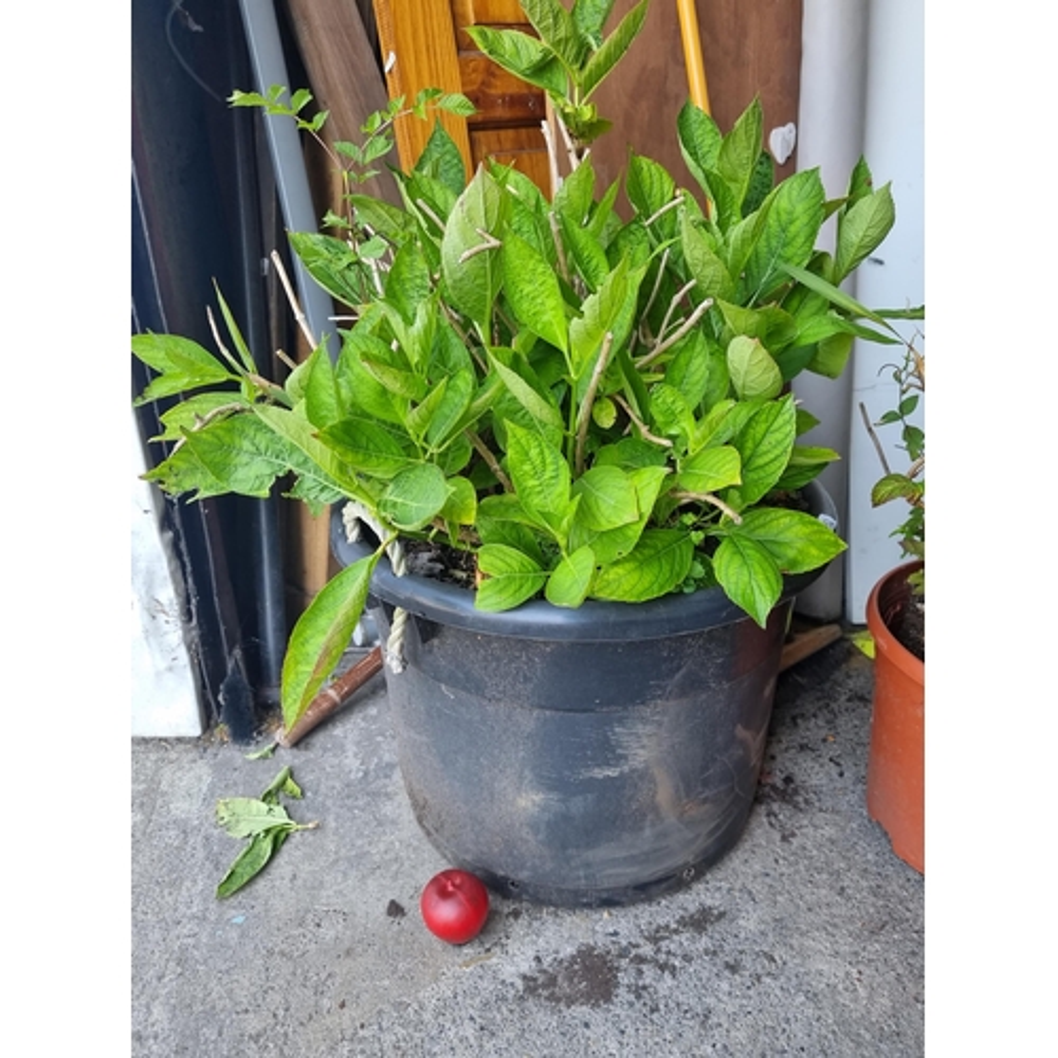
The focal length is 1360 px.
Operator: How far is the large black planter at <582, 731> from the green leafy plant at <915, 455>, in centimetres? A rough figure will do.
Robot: Around 49 centimetres.
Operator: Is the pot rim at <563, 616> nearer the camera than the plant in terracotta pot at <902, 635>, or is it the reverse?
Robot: The pot rim.
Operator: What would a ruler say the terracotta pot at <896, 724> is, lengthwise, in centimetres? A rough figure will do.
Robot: Around 32 centimetres.
